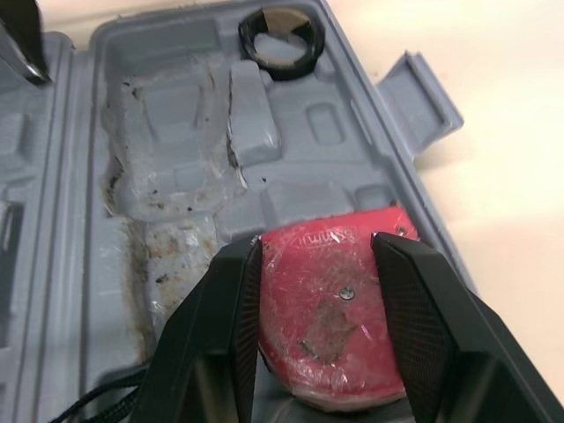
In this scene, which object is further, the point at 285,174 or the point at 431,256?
the point at 285,174

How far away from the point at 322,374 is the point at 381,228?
47 mm

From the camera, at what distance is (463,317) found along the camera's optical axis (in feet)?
0.199

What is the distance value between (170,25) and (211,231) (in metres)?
0.119

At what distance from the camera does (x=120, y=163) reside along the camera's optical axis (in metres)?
0.148

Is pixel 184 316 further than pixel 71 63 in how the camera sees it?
No

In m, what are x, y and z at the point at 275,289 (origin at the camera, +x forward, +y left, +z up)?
(0.099, 0.003, -0.022)

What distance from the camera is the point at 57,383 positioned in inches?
4.13

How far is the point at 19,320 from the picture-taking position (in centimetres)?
11.8

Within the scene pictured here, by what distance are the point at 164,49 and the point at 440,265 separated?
182mm

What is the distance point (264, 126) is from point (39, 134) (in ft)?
0.355

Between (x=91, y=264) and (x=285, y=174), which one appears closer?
(x=91, y=264)

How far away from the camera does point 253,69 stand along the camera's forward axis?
0.544 ft

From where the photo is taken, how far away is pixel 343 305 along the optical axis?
9.5cm

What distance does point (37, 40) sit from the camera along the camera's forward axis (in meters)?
0.084

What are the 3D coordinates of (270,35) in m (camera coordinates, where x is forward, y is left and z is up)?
(0.187, 0.008, 0.096)

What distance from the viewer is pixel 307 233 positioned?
0.108m
